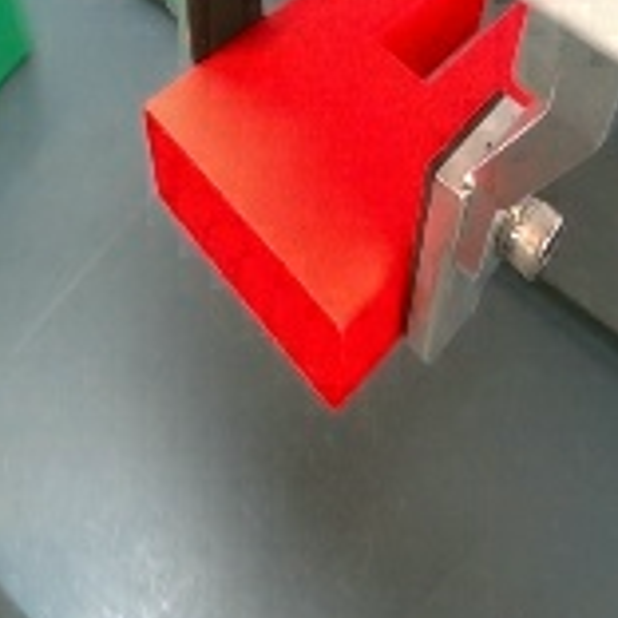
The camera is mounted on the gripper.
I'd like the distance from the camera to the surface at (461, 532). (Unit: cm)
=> That's 22.7 cm.
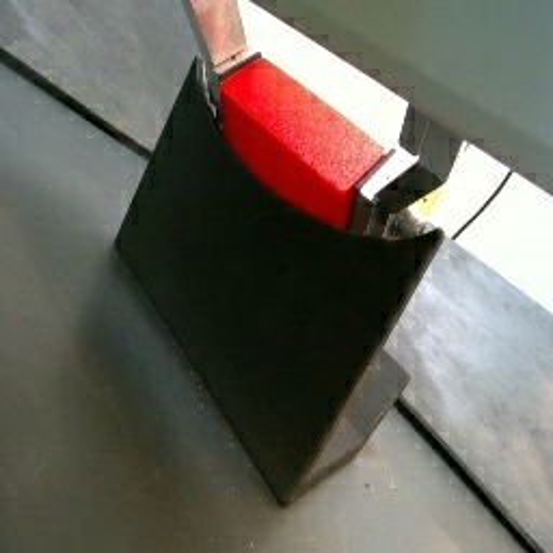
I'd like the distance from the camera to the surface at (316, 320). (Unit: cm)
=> That's 10.4 cm.
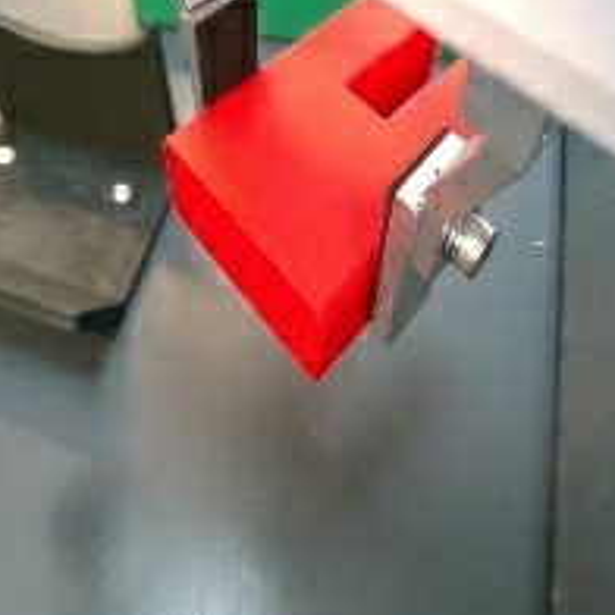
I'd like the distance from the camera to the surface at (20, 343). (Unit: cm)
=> That's 23.3 cm.
